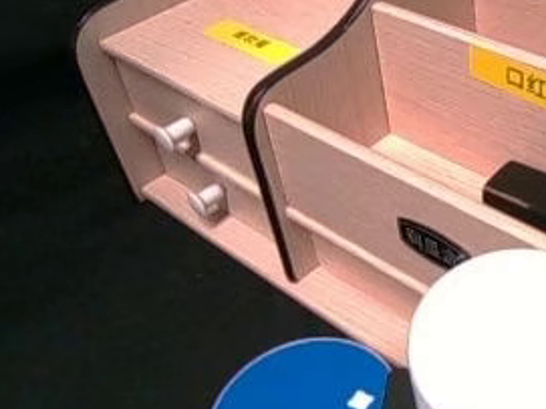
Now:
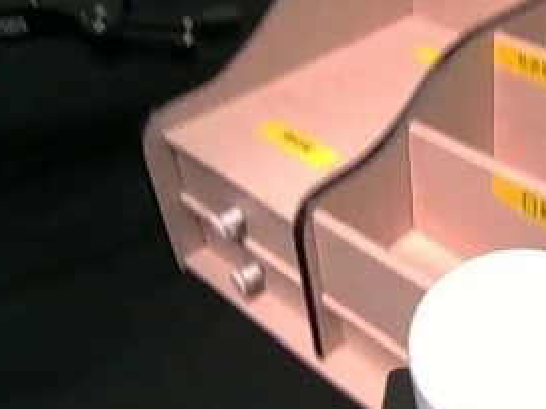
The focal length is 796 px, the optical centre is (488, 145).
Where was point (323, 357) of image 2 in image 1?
[295, 280]
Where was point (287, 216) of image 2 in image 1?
[236, 115]
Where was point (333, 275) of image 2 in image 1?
[297, 181]
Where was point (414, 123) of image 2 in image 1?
[378, 2]
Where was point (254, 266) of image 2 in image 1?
[214, 186]
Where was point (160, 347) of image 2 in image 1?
[115, 282]
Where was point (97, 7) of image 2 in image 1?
out of view
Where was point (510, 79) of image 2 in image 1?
out of view
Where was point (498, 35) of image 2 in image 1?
out of view
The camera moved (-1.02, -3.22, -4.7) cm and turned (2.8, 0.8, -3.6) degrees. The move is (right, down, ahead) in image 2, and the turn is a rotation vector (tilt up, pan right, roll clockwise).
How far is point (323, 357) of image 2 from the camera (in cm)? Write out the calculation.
Match in image 1: (295, 280)
Lens distortion: small
With the camera's turn undone = (295, 280) rotated by (-2.8, -0.8, 3.6) degrees = (272, 308)
Shift in x = 272 - 323 = -51 px
Pixels from centre = 272 - 488 = -216 px
Depth = (focal length * move right - pixels from centre * move ahead) / shift = (796 * (-1.02) - (-216) * (-4.7)) / (-51) = (-811.92 - 1015.2) / (-51) = -1827.12 / (-51) = 35.8 cm
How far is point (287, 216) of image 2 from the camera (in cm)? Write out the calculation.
Match in image 1: (236, 115)
Lens distortion: small
With the camera's turn undone = (236, 115) rotated by (-2.8, -0.8, 3.6) degrees = (225, 138)
Shift in y = 138 - 216 = -78 px
Pixels from centre = 138 - 145 = -7 px
Depth = (focal length * move down - pixels from centre * move ahead) / shift = (796 * (-3.22) - (-7) * (-4.7)) / (-78) = (-2563.12 - 32.9) / (-78) = -2596.02 / (-78) = 33.3 cm
